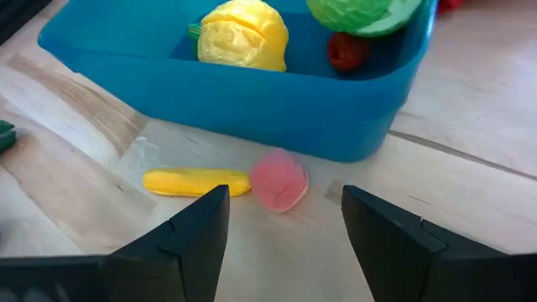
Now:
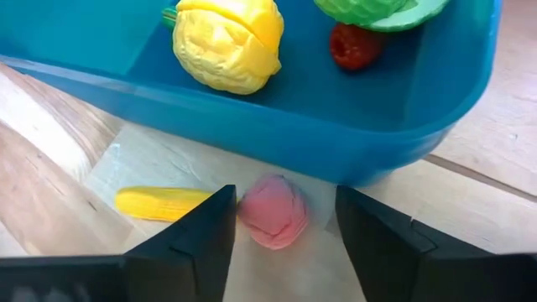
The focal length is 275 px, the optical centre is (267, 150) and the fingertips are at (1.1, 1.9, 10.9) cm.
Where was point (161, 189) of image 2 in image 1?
[184, 169]
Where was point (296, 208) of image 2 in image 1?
[298, 175]
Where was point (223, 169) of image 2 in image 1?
[235, 153]
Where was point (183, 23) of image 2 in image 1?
[208, 32]
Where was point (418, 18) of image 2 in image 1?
[392, 24]
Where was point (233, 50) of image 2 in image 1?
[249, 51]
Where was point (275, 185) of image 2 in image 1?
[281, 157]
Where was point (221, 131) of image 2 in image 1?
[233, 112]
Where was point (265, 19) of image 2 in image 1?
[274, 28]
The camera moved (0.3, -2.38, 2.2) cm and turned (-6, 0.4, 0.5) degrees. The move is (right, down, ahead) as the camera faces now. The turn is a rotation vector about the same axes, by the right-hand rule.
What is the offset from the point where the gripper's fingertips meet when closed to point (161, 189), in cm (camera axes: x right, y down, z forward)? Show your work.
Same point in image 1: (184, 169)
Lens distortion: small
Without the rotation = (184, 169) rotated by (6, -0.4, -0.5) degrees = (182, 141)
Parallax in y = 141 − 189 = -48 px
Pixels from centre = 141 − 150 = -9 px
Depth = (focal length × move down − pixels from centre × move ahead) ÷ parallax = (275 × (-2.38) − (-9) × 2.2) ÷ (-48) = (-654.5 − (-19.8)) ÷ (-48) = -634.7 ÷ (-48) = 13.2 cm
Right of the camera = (x − centre x) × depth ÷ focal length = (161 − 267) × 13.2 ÷ 275 = -5.1 cm
Down from the camera = (y − centre y) × depth ÷ focal length = (189 − 150) × 13.2 ÷ 275 = 1.9 cm
From the fingertips = (right, down, depth) − fingertips = (-5.1, 1.9, 13.2) − (1.1, 1.9, 10.9) = (-6.2, 0.0, 2.3) cm
If I closed now, would that point be between the fingertips? no
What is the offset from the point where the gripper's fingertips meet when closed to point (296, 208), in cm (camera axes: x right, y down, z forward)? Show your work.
Same point in image 1: (298, 175)
Lens distortion: small
Without the rotation = (298, 175) rotated by (6, -0.4, -0.5) degrees = (296, 146)
Parallax in y = 146 − 208 = -62 px
Pixels from centre = 146 − 150 = -4 px
Depth = (focal length × move down − pixels from centre × move ahead) ÷ parallax = (275 × (-2.38) − (-4) × 2.2) ÷ (-62) = (-654.5 − (-8.8)) ÷ (-62) = -645.7 ÷ (-62) = 10.4 cm
Right of the camera = (x − centre x) × depth ÷ focal length = (296 − 267) × 10.4 ÷ 275 = 1.1 cm
Down from the camera = (y − centre y) × depth ÷ focal length = (208 − 150) × 10.4 ÷ 275 = 2.2 cm
From the fingertips = (right, down, depth) − fingertips = (1.1, 2.2, 10.4) − (1.1, 1.9, 10.9) = (0.0, 0.3, -0.5) cm
If I closed now, would that point be between the fingertips? yes
